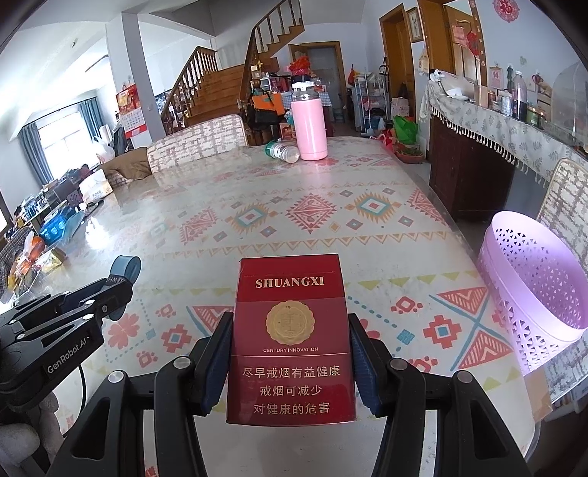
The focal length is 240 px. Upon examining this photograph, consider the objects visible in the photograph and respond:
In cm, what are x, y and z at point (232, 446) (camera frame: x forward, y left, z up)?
(11.3, 4.3, -14.6)

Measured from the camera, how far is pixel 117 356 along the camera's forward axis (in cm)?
17.9

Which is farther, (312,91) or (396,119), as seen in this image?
(396,119)

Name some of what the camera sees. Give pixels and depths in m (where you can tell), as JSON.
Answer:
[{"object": "sideboard", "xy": [482, 149]}, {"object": "tape", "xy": [126, 269], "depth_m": 0.165}, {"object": "pink perforated basket", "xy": [538, 283]}, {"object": "red cigarette pack", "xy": [291, 336], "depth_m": 0.099}]

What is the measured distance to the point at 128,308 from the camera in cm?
23.6

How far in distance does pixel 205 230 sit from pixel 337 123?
4.604 meters

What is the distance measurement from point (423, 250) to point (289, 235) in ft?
0.546

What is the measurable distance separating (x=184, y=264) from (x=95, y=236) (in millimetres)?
405

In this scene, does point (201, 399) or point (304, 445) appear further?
point (304, 445)

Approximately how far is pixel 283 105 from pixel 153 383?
3030 millimetres

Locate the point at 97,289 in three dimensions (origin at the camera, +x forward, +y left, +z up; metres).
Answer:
(0.148, 0.172, -0.041)

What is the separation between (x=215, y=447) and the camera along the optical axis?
0.112m

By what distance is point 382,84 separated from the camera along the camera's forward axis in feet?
9.992

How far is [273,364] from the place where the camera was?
0.091 metres

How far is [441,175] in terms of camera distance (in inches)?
54.49

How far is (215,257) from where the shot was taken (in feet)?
0.952

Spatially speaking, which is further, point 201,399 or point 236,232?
point 236,232

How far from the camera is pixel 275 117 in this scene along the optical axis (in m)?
2.539
